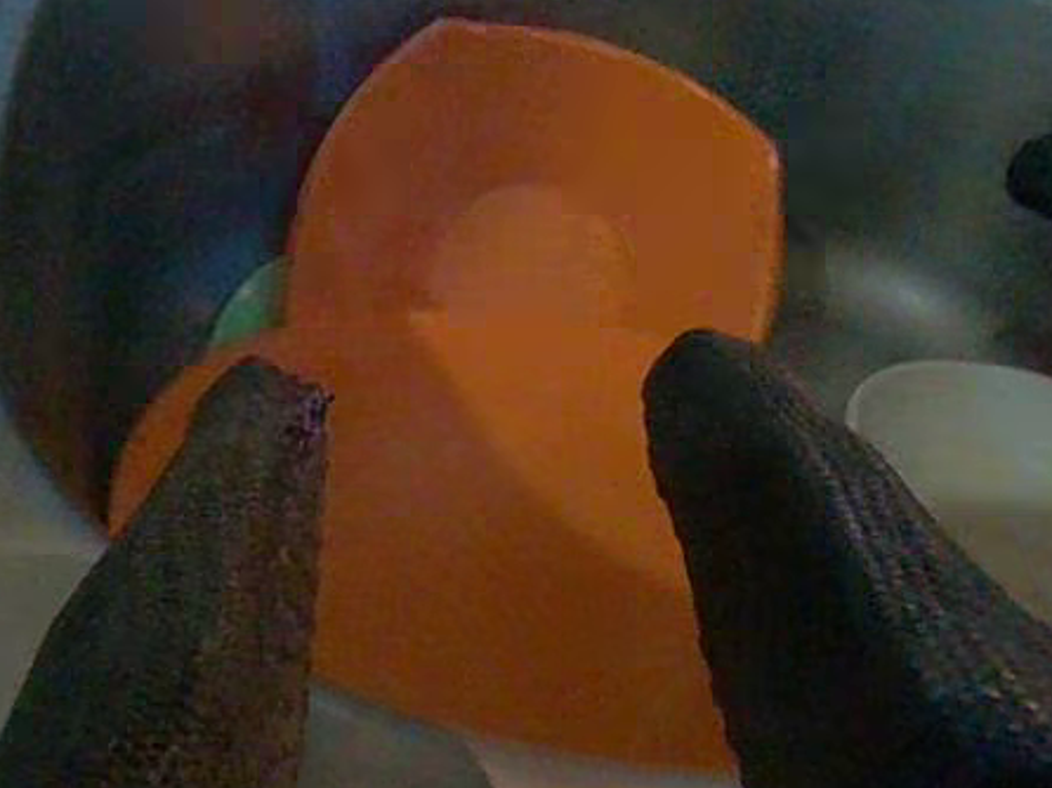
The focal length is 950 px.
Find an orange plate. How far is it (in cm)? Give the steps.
Pixel: (543, 173)
Opposite edges: (313, 166), (777, 192)
Apparent size = √((777 − 313)² + (192 − 166)²) = 465 px
Physical size ≈ 17.7 cm
Distance = focal length × physical size / apparent size = 950 × 17.7 / 465 = 36.2 cm
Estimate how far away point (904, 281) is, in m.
0.469
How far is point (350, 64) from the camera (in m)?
0.381
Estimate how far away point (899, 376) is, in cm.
40.5
